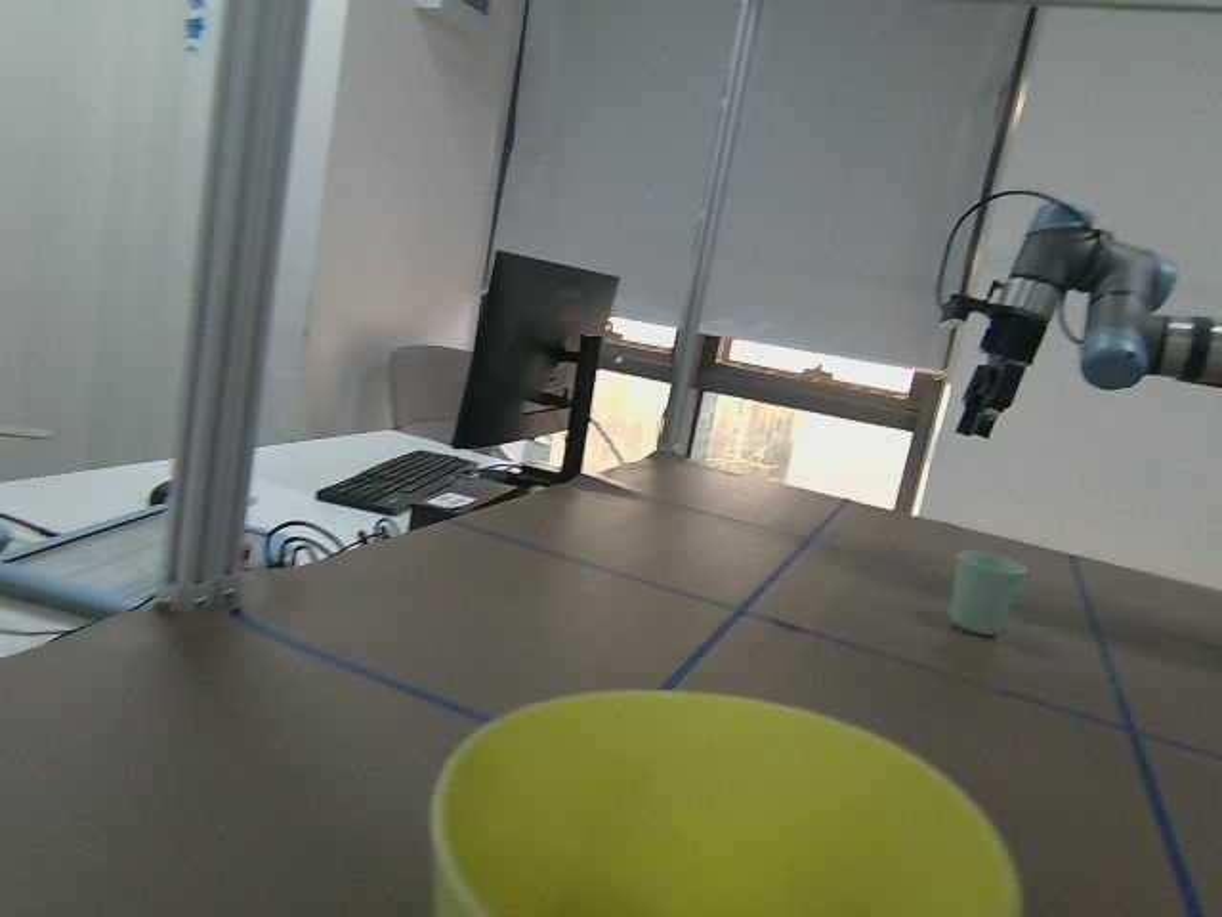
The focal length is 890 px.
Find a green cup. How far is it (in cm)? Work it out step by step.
Position in the image: (986, 577)
Edges: (980, 635), (994, 554)
Span in the image = sqrt((994 - 980)^2 + (635 - 554)^2) = 82 px
Physical span: about 10.4 cm
Distance = focal length * physical span / span in the image = 890 * 10.4 / 82 = 112.9 cm
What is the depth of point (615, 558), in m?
1.10
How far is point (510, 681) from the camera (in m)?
0.74
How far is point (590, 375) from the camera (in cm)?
159.6
